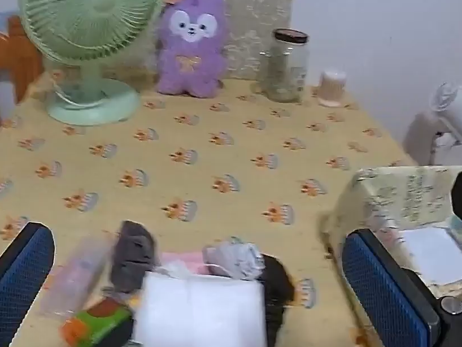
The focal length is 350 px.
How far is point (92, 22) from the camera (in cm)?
44.7
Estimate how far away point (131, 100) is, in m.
0.688
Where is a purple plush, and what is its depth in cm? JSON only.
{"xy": [194, 26], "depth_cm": 69.5}
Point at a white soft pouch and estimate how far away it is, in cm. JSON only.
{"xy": [197, 319], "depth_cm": 21.3}
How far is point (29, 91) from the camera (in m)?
0.729
